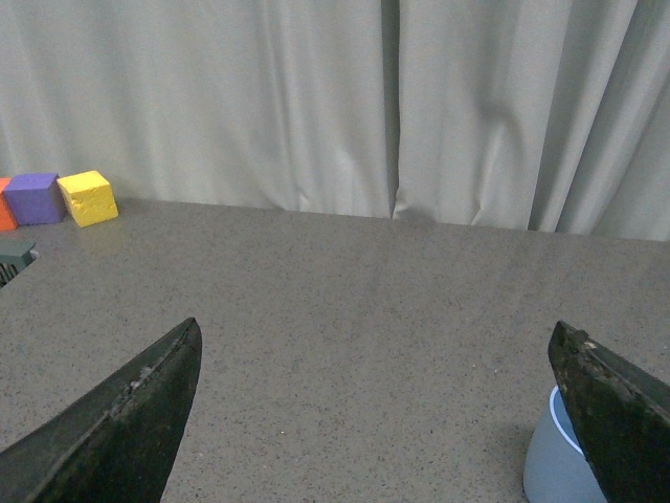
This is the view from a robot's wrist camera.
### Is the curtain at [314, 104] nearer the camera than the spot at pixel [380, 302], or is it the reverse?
spot at pixel [380, 302]

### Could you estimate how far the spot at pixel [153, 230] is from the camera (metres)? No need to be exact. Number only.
0.65

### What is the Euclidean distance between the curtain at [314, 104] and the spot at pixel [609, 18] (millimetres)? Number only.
401

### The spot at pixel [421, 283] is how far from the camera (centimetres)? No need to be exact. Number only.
57

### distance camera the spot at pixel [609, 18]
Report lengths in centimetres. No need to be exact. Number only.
53

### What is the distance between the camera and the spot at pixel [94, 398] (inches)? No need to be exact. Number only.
3

